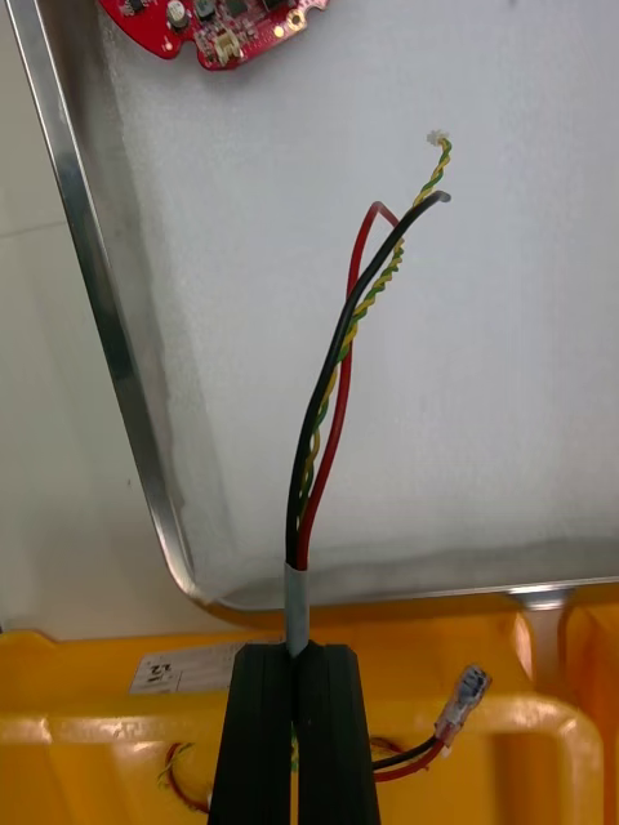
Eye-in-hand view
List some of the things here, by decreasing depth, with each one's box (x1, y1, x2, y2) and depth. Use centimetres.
yellow plastic bin: [0, 611, 602, 825]; 26.3 cm
metal tray: [6, 0, 619, 610]; 17.7 cm

